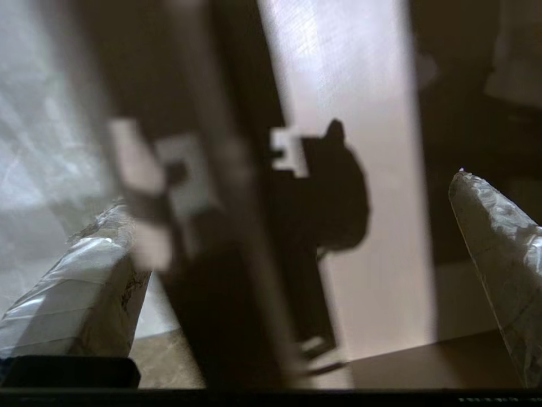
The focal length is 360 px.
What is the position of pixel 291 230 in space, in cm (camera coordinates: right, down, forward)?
(1.6, 2.2, 28.8)

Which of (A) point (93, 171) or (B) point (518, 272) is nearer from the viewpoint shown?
(B) point (518, 272)

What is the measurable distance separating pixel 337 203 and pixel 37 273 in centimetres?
56.9

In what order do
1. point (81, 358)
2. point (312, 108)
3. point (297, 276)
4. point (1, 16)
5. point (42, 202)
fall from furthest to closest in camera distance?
point (42, 202) → point (1, 16) → point (297, 276) → point (312, 108) → point (81, 358)

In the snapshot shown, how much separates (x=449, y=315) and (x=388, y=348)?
6.3cm

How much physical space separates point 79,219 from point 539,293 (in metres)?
0.624

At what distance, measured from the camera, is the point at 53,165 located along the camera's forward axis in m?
0.550

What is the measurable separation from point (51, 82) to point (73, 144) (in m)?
0.088

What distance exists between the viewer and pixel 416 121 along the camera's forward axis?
0.850 feet

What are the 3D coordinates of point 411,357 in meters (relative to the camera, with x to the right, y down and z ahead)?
(0.127, 0.139, 0.322)

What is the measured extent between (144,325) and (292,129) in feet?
1.806

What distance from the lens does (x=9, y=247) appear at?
596 millimetres

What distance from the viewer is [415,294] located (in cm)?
31.1

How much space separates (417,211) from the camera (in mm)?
283

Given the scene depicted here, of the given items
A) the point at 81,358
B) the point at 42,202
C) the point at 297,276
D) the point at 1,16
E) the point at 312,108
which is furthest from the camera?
the point at 42,202

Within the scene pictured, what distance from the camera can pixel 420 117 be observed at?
0.847 ft

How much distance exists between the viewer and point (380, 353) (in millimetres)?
334

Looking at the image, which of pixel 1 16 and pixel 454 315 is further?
pixel 1 16

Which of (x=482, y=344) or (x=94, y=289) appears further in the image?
(x=482, y=344)

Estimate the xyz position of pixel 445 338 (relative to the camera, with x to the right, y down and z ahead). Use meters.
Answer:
(0.163, 0.126, 0.332)

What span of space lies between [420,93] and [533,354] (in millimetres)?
215

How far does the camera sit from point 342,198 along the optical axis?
0.279 m

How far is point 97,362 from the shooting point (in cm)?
6.4
